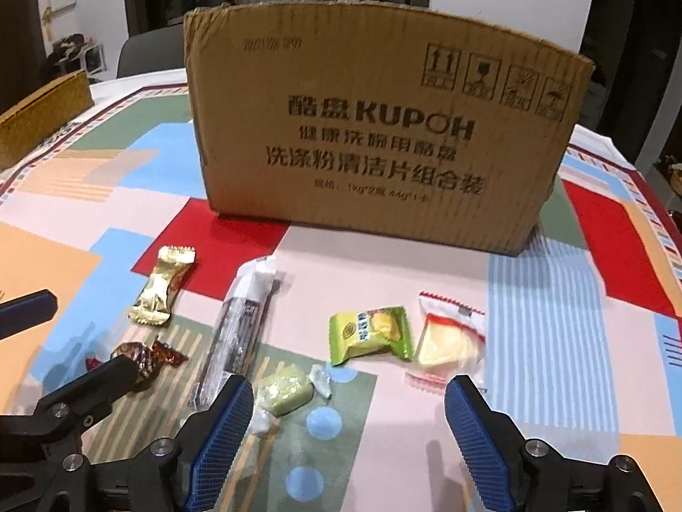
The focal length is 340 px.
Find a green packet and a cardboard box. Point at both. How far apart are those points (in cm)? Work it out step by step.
Green packet: at (369, 331), depth ≈ 17.0 cm
Cardboard box: at (366, 116), depth ≈ 16.7 cm
Gap across the image ≈ 11.5 cm
Depth gap = 17.0 − 16.7 = 0.3 cm
Total distance = √(gap across the image² + depth gap²) = √(11.5² + 0.3²) = 11.5 cm
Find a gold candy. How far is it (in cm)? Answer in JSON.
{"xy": [153, 304], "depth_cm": 18.2}
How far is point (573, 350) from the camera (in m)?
0.183
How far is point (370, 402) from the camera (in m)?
0.161
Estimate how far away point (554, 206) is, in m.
0.287
